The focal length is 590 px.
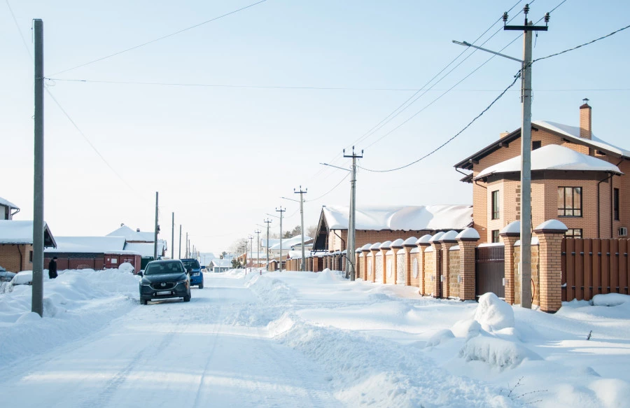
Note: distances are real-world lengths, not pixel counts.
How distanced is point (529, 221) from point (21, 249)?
40.5m

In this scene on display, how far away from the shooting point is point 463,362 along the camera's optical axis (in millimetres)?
8469

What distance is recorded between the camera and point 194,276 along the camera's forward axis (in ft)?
116

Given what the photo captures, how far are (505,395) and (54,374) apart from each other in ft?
20.3

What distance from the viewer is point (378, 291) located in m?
23.9

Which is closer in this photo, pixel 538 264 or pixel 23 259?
pixel 538 264

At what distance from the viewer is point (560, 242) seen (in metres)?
14.9

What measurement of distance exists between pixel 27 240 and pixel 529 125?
39105 millimetres

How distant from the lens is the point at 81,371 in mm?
8711

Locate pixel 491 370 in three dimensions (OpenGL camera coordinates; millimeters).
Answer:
(2364, -2237, -7914)

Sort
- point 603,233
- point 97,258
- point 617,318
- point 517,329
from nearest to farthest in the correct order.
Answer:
point 517,329
point 617,318
point 603,233
point 97,258

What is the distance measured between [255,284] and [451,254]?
23170mm

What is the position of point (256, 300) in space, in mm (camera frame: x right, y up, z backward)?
(-2487, -4110, -25078)

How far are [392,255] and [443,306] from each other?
41.0 feet

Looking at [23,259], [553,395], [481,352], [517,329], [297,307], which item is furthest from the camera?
[23,259]

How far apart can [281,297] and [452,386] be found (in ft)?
58.0

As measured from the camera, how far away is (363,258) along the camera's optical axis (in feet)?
116

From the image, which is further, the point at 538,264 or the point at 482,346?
the point at 538,264

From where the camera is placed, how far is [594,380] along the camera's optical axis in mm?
6527

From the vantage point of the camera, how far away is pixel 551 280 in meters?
14.8

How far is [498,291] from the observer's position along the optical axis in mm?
17734

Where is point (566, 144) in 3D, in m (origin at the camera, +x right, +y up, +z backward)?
(15.86, 3.75, -37.16)
